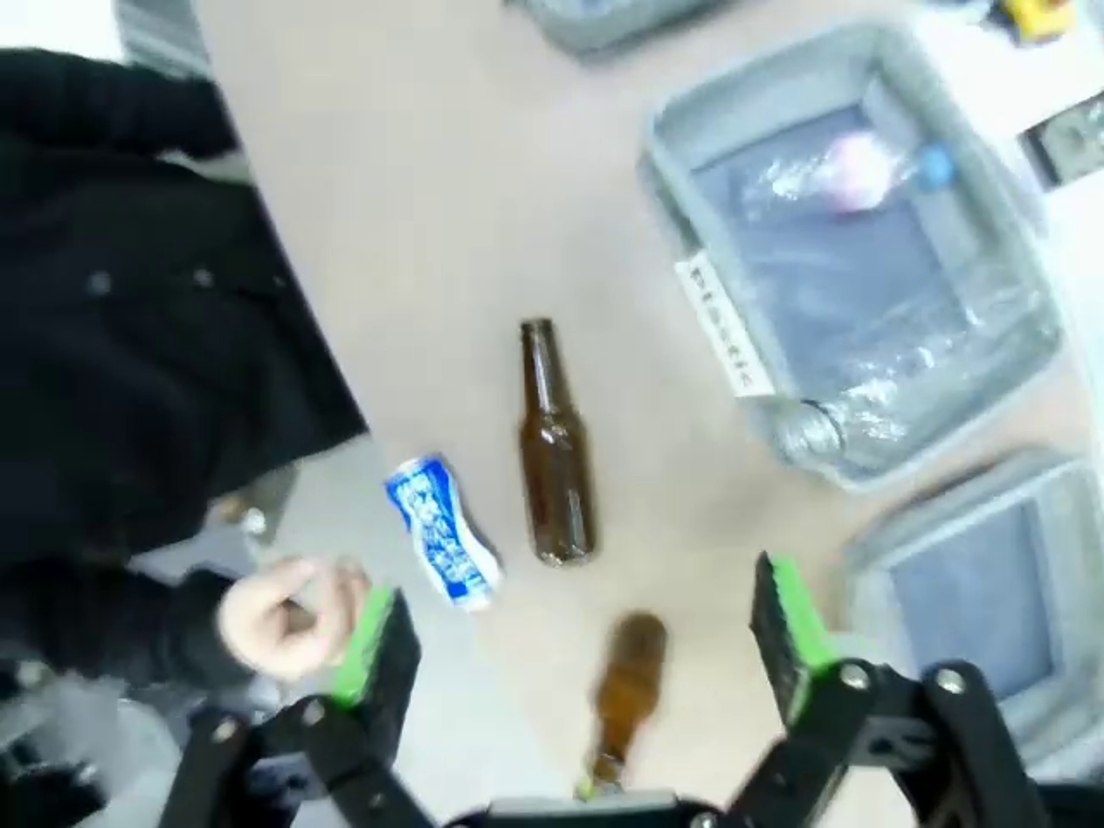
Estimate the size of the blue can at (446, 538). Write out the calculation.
Physical span: about 13.6 cm
Edge pixels: (407, 462), (482, 606)
Apparent span = sqrt((482 - 407)^2 + (606 - 462)^2) = 162 px
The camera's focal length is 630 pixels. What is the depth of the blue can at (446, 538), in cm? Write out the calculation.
Depth = focal length * physical span / apparent span = 630 * 13.6 / 162 = 52.9 cm
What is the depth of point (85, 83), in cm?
38.5
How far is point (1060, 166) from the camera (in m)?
0.456
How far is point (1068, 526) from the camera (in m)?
0.415
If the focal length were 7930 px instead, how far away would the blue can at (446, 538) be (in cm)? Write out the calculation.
Depth = focal length * physical span / apparent span = 7930 * 13.6 / 162 = 665.7 cm
